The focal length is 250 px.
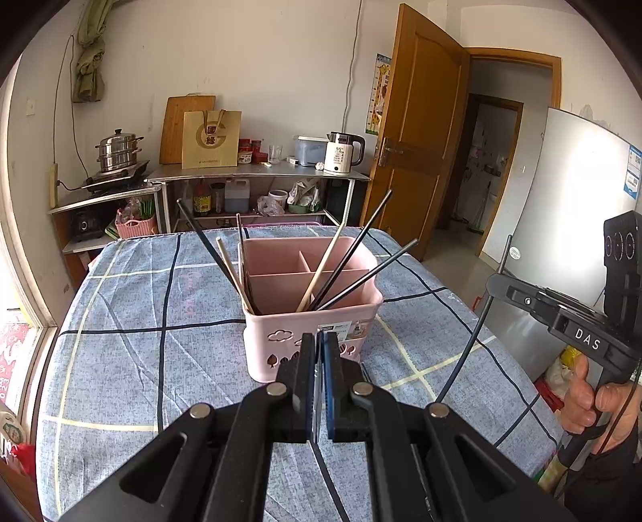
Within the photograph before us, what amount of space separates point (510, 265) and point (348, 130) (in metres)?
1.382

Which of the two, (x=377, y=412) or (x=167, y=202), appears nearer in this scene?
(x=377, y=412)

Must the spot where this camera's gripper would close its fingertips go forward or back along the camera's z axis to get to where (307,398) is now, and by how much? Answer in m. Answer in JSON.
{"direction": "back", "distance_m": 0.053}

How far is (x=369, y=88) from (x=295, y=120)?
0.629 meters

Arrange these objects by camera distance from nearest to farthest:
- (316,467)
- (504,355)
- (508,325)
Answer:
(316,467)
(504,355)
(508,325)

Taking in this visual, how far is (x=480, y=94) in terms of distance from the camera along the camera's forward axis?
191.2cm

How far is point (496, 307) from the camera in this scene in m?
0.898

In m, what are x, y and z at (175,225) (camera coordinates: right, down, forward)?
(-0.818, -0.291, 1.239)

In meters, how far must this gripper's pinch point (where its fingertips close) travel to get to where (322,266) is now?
0.140

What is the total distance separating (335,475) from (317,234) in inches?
20.63

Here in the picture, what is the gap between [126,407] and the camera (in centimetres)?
19.4

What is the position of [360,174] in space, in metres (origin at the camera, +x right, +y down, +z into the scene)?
(0.263, -0.615, 1.386)

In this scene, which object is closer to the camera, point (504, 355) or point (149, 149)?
point (504, 355)

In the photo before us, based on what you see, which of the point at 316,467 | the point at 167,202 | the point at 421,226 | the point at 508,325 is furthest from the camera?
the point at 421,226

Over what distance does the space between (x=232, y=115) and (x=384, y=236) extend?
103.0 centimetres

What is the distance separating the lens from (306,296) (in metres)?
0.267

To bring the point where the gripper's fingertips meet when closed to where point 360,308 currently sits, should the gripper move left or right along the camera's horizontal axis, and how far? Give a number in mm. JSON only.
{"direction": "right", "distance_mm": 45}

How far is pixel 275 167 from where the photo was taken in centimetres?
129.6

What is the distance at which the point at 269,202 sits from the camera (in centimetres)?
151.9

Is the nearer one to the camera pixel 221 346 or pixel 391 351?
pixel 221 346

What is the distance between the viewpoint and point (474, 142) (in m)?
2.614

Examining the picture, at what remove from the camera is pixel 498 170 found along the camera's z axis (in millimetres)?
2869

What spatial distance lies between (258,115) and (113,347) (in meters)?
1.531

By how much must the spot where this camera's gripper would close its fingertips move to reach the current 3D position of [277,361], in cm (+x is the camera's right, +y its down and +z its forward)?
(-4.5, 6.3, 13.7)

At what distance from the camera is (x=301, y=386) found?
3.22 inches

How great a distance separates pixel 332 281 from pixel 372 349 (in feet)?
0.523

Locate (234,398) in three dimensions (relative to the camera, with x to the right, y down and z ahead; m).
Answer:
(-0.094, 0.139, 0.245)
